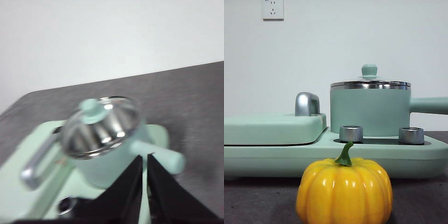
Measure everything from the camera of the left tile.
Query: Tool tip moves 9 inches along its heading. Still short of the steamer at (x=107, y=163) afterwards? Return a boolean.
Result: False
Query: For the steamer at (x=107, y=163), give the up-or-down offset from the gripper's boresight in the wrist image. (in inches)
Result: 4.8 down
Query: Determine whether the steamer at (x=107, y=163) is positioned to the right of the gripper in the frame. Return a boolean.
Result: False
